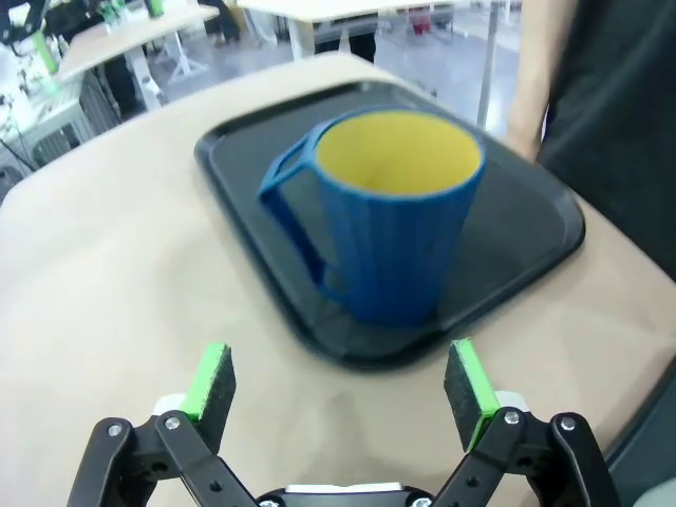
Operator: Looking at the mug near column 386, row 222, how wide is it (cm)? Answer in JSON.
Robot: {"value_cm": 9.9}
